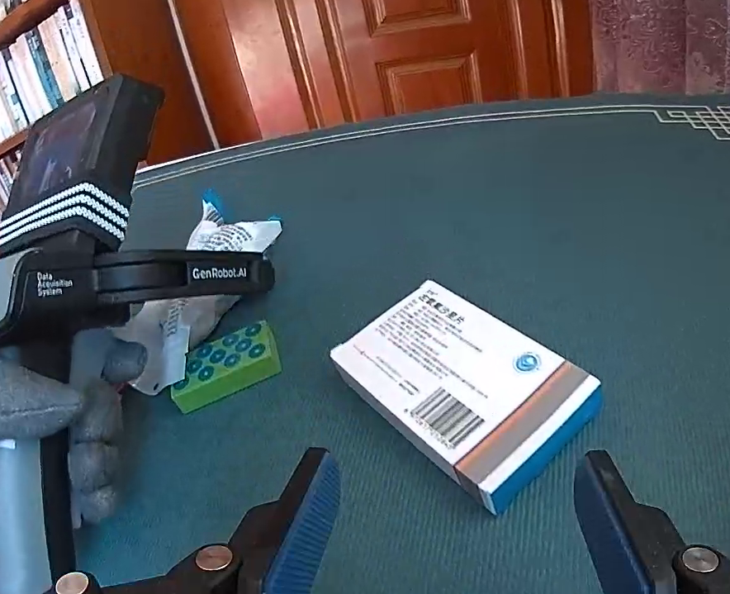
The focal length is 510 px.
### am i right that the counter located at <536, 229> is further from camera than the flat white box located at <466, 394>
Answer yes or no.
Yes.

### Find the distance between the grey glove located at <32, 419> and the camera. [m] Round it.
0.15 m.

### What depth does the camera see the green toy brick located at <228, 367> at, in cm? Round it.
25 cm.

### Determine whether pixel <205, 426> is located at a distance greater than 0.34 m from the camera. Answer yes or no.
No.

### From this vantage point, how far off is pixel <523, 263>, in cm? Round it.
27 cm.

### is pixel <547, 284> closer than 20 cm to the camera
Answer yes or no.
No.

